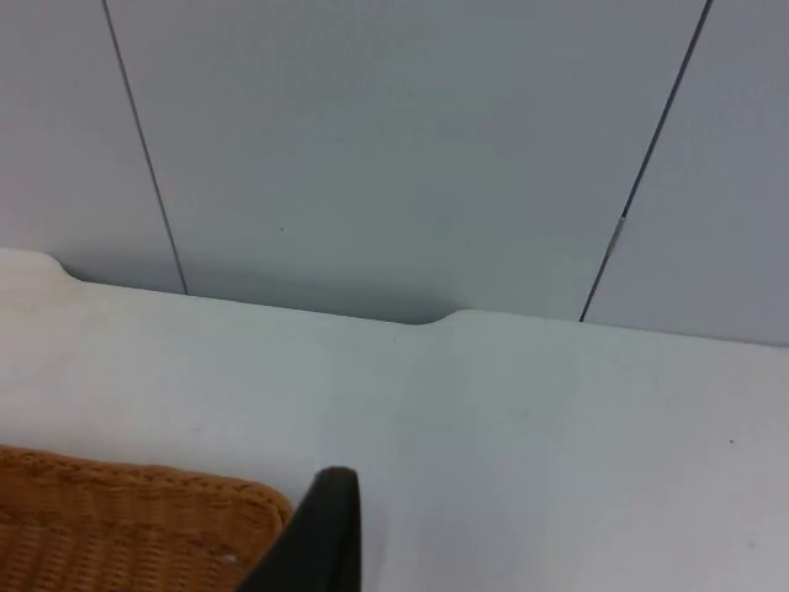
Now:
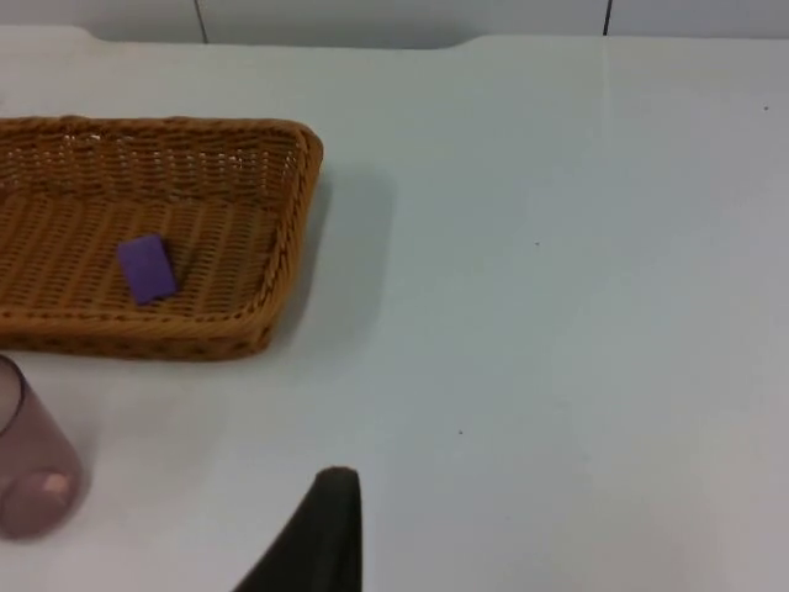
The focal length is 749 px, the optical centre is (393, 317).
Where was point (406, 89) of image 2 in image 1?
[383, 378]
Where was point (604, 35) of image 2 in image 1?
[581, 321]
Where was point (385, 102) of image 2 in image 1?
[362, 396]
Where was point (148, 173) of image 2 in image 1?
[114, 511]
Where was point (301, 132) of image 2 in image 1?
[276, 506]
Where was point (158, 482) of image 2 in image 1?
out of view
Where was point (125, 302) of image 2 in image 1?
out of view
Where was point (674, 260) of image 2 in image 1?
out of view
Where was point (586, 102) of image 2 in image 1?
[559, 419]
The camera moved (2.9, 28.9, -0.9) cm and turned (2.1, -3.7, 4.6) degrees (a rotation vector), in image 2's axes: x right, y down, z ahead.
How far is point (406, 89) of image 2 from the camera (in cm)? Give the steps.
In image 1: (383, 378)
Lens distortion: small
Without the rotation = (383, 378) rotated by (-2.1, 3.7, -4.6) degrees = (437, 404)
Parallax in y = 404 - 89 = 315 px
Pixels from centre = 404 - 317 = 87 px
Depth = (focal length * move down - pixels from centre * move ahead) / parallax = (749 * 28.9 - 87 * (-0.9)) / 315 = (21646.1 - (-78.3)) / 315 = 21724.4 / 315 = 69.0 cm
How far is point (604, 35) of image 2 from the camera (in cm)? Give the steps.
In image 1: (581, 321)
Lens distortion: small
Without the rotation = (581, 321) rotated by (-2.1, 3.7, -4.6) degrees = (634, 331)
Parallax in y = 331 - 35 = 296 px
Pixels from centre = 331 - 317 = 14 px
Depth = (focal length * move down - pixels from centre * move ahead) / parallax = (749 * 28.9 - 14 * (-0.9)) / 296 = (21646.1 - (-12.6)) / 296 = 21658.7 / 296 = 73.2 cm
